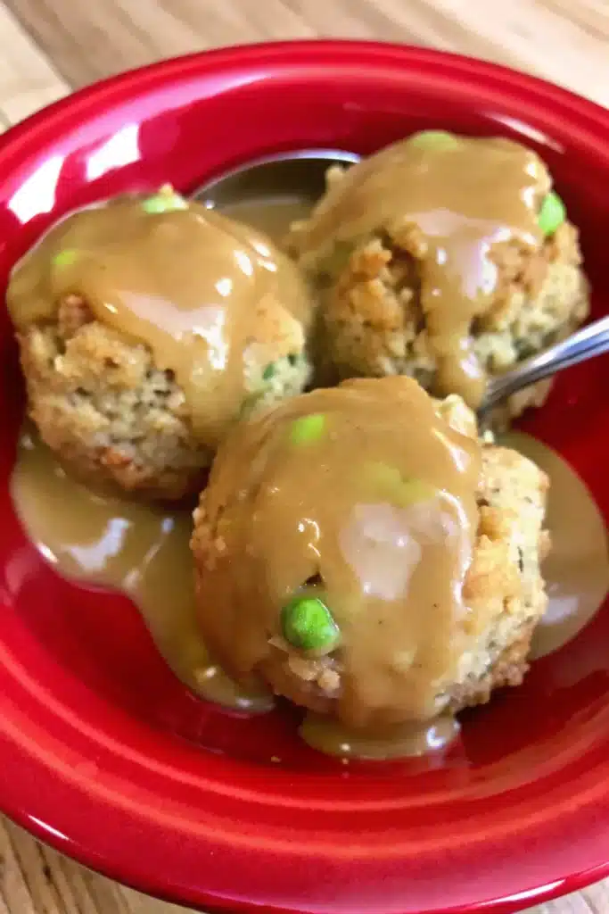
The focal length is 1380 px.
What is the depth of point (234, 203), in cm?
26.2
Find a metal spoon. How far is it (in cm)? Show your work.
Location: (275, 177)
Edges: (193, 196), (358, 156)
Size in pixels = sqrt((358 - 193)^2 + (196 - 156)^2) = 170 px
Real size ≈ 3.2 cm
Distance from the camera = focal length * real size / size in pixels = 1380 * 3.2 / 170 = 26.0 cm
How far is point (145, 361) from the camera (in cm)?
20.6
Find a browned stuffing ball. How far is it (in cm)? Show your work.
Location: (372, 553)
Edges: (201, 498), (544, 608)
Size in pixels = sqrt((544 - 201)^2 + (608 - 498)^2) = 360 px
Real size ≈ 5.0 cm
Distance from the camera = focal length * real size / size in pixels = 1380 * 5.0 / 360 = 19.2 cm
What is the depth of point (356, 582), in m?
0.187
